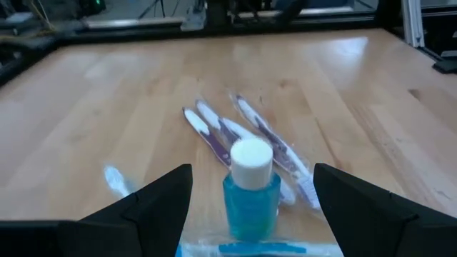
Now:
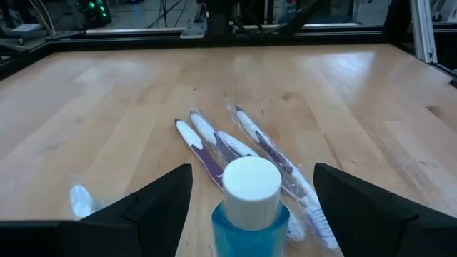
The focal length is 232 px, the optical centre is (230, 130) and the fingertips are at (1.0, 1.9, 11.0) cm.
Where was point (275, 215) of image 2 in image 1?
[270, 179]
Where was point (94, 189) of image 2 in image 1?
[121, 170]
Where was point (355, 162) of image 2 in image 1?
[341, 141]
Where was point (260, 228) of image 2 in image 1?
[258, 188]
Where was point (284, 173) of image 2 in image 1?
[280, 152]
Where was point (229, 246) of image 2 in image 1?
[236, 203]
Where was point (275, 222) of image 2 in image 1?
[270, 184]
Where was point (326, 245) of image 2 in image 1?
[312, 206]
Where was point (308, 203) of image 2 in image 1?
[299, 176]
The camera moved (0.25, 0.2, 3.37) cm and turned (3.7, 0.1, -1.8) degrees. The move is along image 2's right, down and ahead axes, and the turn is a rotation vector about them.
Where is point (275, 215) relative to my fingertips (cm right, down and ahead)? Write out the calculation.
Same point in image 1: (270, 179)
Lens distortion: small
Corrected for the turn = (270, 179) rotated by (-3.7, -0.1, 1.8) degrees = (268, 196)
Shift in y = 196 - 215 = -19 px
Pixels from centre = 196 - 130 = 66 px
Depth = (focal length * move down - pixels from centre * move ahead) / shift = (232 * 0.2 - 66 * 3.37) / (-19) = (46.4 - 222.42) / (-19) = -176.02 / (-19) = 9.3 cm
Right of the camera = (x - centre x) * depth / focal length = (275 - 230) * 9.3 / 232 = 1.8 cm
Down from the camera = (y - centre y) * depth / focal length = (215 - 130) * 9.3 / 232 = 3.4 cm
Offset = (right, down, depth) - fingertips = (1.8, 3.4, 9.3) - (1.0, 1.9, 11.0) = (0.8, 1.5, -1.7) cm
Between the fingers? yes
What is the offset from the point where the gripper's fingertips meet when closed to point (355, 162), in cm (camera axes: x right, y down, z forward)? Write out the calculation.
Same point in image 1: (341, 141)
Lens distortion: small
Corrected for the turn = (341, 141) rotated by (-3.7, -0.1, 1.8) degrees = (340, 160)
Shift in x = 340 - 355 = -15 px
Pixels from centre = 340 - 230 = 110 px
Depth = (focal length * move right - pixels from centre * move ahead) / shift = (232 * 0.25 - 110 * 3.37) / (-15) = (58 - 370.7) / (-15) = -312.7 / (-15) = 20.8 cm
Right of the camera = (x - centre x) * depth / focal length = (355 - 230) * 20.8 / 232 = 11.2 cm
Down from the camera = (y - centre y) * depth / focal length = (162 - 130) * 20.8 / 232 = 2.9 cm
Offset = (right, down, depth) - fingertips = (11.2, 2.9, 20.8) - (1.0, 1.9, 11.0) = (10.2, 1.0, 9.8) cm
Between the fingers? no
